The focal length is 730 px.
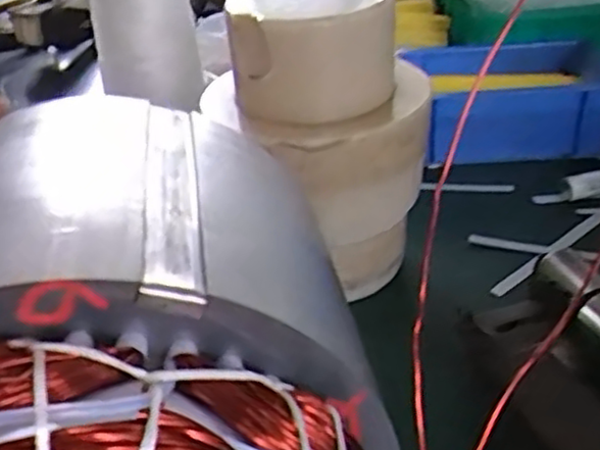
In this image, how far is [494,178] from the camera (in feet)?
1.561

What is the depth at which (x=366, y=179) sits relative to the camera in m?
0.340

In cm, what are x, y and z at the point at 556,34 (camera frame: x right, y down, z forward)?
(18.0, -13.4, 52.2)

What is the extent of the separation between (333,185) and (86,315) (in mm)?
198

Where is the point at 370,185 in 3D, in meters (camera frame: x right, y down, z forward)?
(0.033, -0.019, 0.343)

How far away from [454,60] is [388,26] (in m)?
0.195

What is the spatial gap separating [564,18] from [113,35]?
311 millimetres

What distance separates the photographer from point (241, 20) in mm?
323

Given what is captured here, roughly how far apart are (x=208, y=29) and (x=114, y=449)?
0.534m

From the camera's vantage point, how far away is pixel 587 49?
52.3 centimetres

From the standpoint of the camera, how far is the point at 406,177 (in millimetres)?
345

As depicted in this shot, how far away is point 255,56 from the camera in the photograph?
0.328 meters

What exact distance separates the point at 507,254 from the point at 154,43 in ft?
0.877

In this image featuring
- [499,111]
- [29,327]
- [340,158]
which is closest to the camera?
[29,327]

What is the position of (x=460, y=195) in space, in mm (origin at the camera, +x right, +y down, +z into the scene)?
(102, -19, 471)

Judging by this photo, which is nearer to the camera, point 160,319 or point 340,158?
point 160,319

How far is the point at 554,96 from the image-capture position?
18.30 inches

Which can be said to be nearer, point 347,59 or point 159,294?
point 159,294

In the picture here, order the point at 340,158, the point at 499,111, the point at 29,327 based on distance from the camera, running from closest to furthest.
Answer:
the point at 29,327 → the point at 340,158 → the point at 499,111

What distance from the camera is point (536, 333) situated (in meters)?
0.311

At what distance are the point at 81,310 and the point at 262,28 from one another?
200mm

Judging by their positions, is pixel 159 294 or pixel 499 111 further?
pixel 499 111

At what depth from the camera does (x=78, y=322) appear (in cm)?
15.4
